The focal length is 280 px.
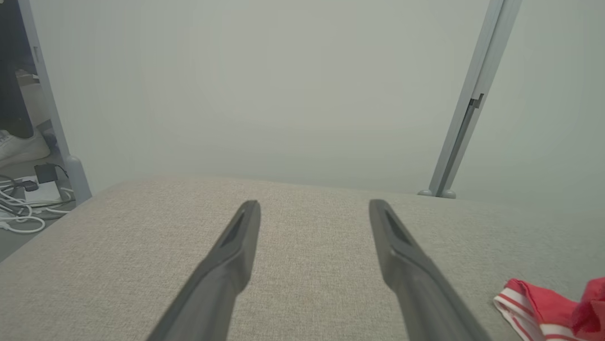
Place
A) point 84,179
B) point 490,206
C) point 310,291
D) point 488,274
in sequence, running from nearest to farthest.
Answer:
point 310,291 < point 488,274 < point 490,206 < point 84,179

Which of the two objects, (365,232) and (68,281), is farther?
(365,232)

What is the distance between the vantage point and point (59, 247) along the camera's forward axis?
288 mm

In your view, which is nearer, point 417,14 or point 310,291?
point 310,291

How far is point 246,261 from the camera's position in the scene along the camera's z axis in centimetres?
8.2

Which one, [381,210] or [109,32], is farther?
[109,32]

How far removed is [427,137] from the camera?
0.694m

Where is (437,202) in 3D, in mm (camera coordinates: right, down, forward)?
(218, 51, 422)

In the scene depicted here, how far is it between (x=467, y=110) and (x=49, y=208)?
4.583 ft

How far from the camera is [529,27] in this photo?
0.580 meters

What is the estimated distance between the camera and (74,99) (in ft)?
2.330

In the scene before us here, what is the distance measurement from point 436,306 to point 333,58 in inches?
25.42

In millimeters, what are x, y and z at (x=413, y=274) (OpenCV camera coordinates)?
(30, 27, 69)

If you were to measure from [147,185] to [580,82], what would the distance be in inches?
37.85

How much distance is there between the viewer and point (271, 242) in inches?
11.68

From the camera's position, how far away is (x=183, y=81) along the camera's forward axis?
67.7 cm

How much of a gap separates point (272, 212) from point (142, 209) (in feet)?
0.542

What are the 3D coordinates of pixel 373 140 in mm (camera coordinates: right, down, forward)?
(187, -77, 706)

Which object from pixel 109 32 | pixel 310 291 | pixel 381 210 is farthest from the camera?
pixel 109 32

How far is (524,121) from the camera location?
0.661 m

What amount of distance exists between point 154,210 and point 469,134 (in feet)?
2.369

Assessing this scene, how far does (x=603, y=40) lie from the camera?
56.9 cm

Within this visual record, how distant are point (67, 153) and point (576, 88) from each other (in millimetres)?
1340
